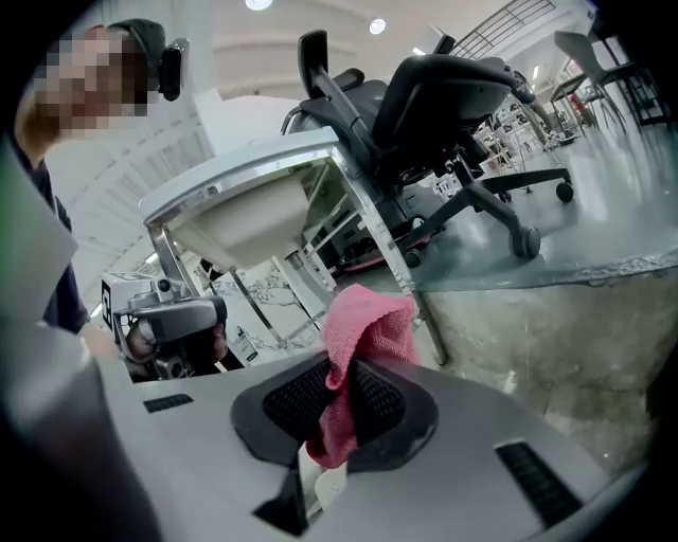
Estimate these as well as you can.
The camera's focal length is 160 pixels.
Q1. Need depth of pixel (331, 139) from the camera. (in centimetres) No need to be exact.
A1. 32 centimetres

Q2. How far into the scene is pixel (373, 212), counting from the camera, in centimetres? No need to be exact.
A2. 37 centimetres

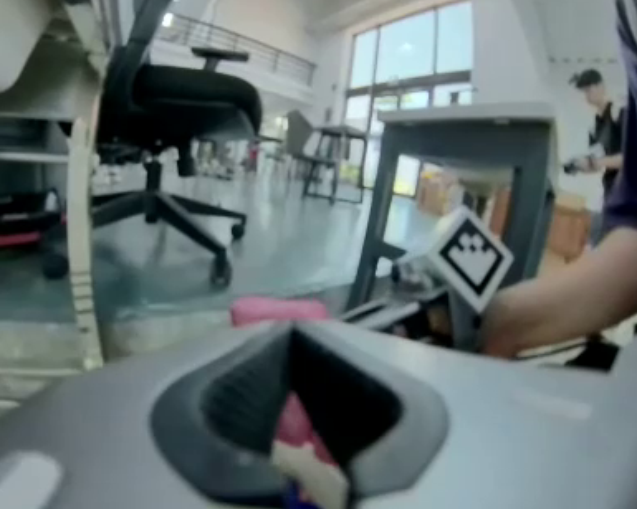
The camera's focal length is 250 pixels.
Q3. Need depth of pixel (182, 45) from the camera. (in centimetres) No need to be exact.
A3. 366 centimetres

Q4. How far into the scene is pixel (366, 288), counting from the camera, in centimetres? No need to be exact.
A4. 68 centimetres

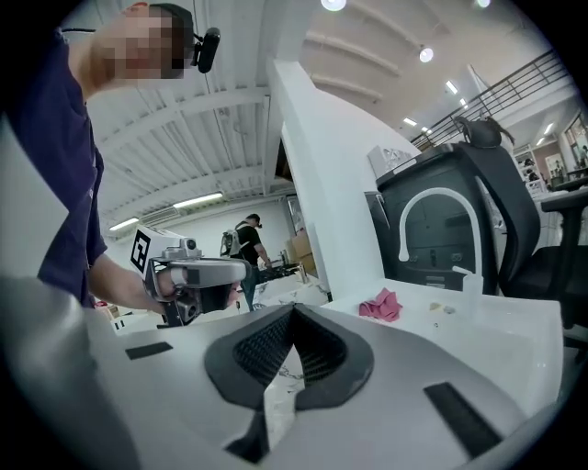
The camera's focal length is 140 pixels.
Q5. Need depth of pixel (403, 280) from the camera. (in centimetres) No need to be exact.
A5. 69 centimetres

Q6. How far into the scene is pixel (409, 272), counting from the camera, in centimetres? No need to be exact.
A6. 65 centimetres

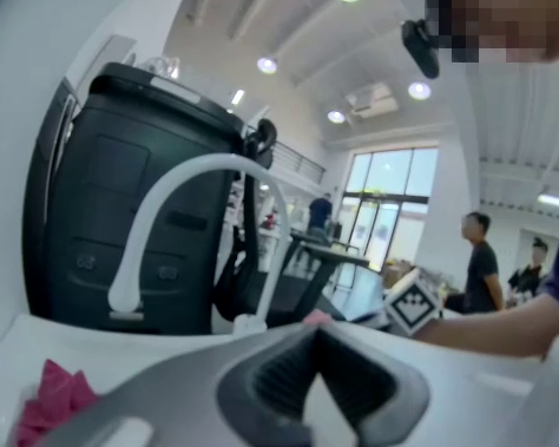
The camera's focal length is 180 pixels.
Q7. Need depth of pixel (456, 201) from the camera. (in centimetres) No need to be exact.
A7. 297 centimetres

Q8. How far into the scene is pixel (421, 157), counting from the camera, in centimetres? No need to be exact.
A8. 424 centimetres

